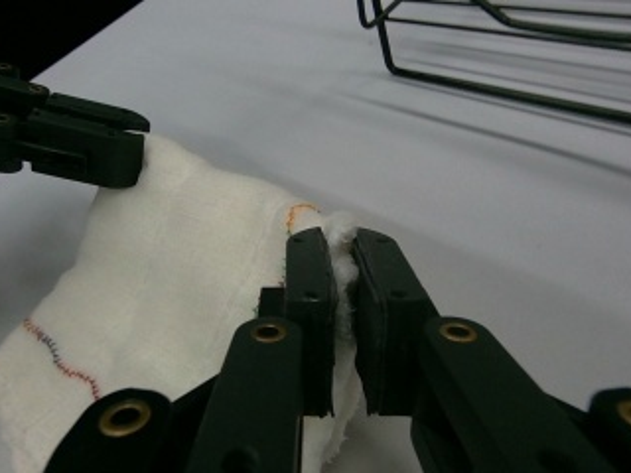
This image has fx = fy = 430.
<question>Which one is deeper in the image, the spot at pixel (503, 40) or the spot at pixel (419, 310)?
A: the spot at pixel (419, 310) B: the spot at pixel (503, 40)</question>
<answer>B: the spot at pixel (503, 40)</answer>
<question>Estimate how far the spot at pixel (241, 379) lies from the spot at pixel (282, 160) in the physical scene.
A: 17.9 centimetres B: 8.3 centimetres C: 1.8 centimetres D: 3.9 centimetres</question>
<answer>A: 17.9 centimetres</answer>
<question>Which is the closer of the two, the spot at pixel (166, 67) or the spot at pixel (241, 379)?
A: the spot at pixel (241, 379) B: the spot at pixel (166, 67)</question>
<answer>A: the spot at pixel (241, 379)</answer>
